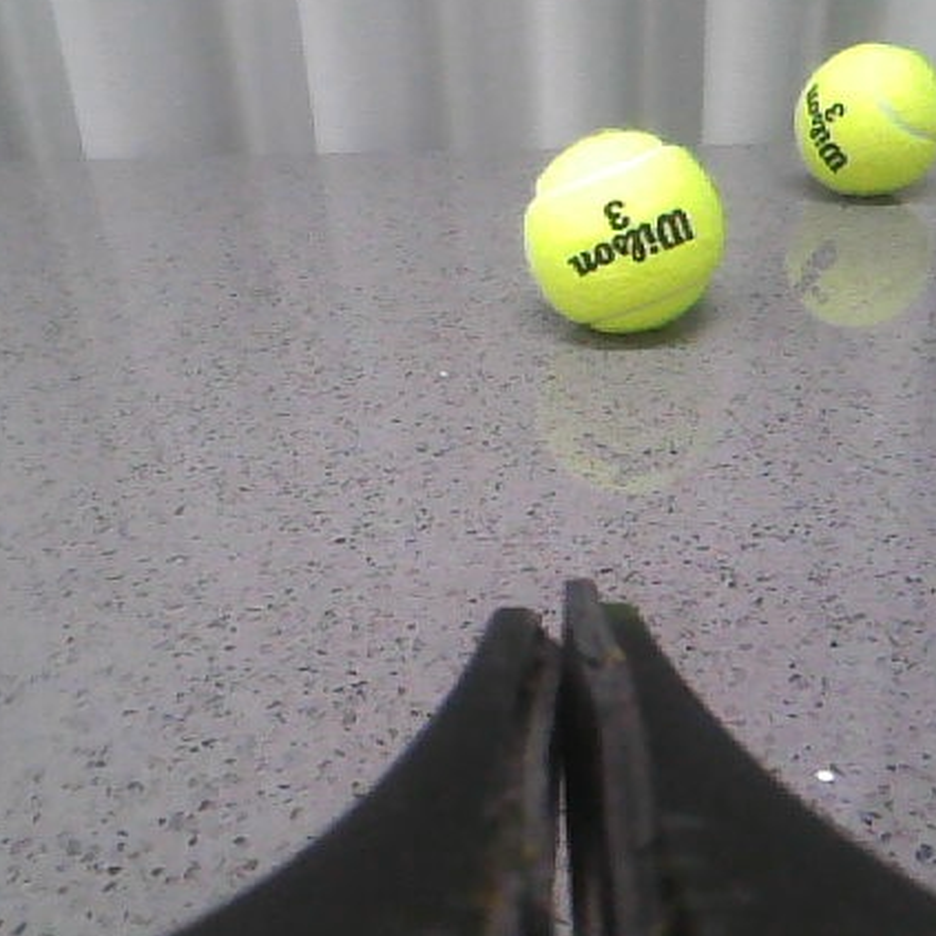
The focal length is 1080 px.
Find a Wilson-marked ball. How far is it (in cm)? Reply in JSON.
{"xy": [625, 233], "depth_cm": 34.2}
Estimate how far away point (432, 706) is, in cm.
21.3
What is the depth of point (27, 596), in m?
0.26
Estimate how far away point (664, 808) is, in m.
0.08
